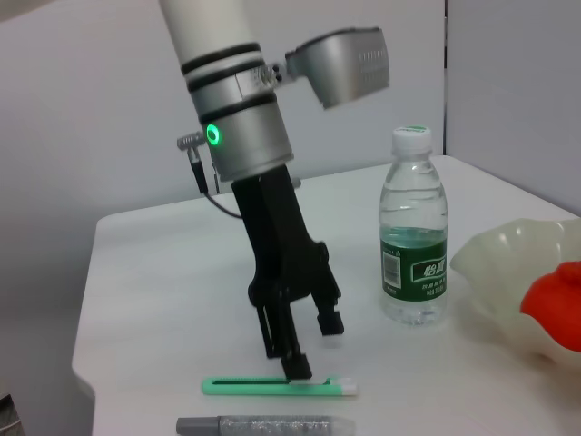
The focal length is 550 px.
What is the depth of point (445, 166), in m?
0.921
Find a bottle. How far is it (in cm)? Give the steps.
Position in the image: (412, 204)
Edge pixels: (413, 125), (413, 324)
Size in pixels = 324 − 125 = 199 px
True size ≈ 17.9 cm
Distance = focal length × true size ÷ size in pixels = 550 × 17.9 ÷ 199 = 49.5 cm
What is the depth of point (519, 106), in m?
0.763
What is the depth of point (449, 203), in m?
0.774
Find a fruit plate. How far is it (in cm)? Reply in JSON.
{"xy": [505, 258], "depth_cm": 54.3}
